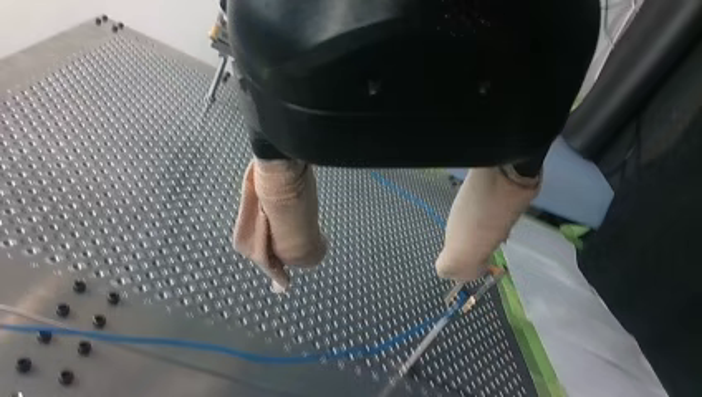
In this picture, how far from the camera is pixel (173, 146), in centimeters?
70.3 centimeters
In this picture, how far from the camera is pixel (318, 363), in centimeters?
50.5 centimeters
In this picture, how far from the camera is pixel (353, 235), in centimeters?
73.4 centimeters
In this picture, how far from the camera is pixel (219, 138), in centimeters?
78.2 centimeters
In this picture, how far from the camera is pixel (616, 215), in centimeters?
108.7 centimeters
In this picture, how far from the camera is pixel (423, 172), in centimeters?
108.2 centimeters
